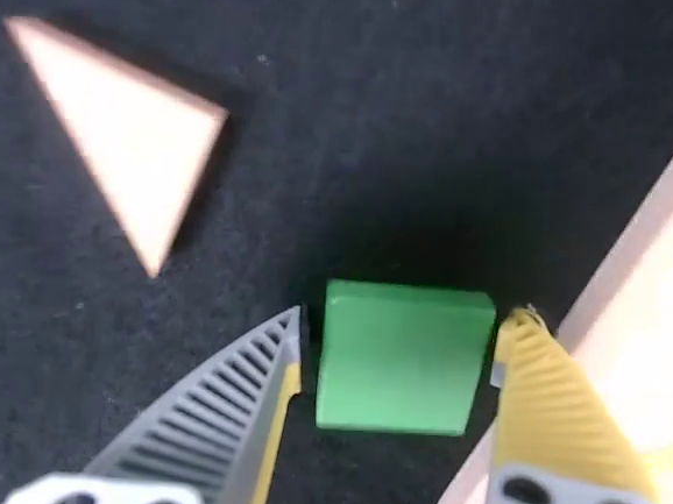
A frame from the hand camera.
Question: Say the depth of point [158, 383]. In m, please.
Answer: 0.124 m

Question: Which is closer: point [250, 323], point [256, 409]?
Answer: point [256, 409]

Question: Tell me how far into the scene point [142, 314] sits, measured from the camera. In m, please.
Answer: 0.116 m

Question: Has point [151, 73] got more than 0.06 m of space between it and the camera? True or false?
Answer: true

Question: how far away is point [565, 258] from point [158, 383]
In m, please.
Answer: 0.095 m

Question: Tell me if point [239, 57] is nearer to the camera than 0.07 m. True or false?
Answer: false

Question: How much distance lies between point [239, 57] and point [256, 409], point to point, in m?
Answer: 0.062 m

